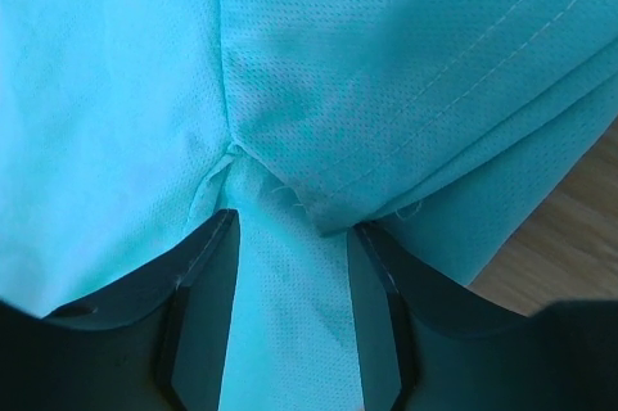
1. Distance between end-effector fingertips and the cloth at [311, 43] (inches)? No need to be exact.
Estimated at 2 inches.
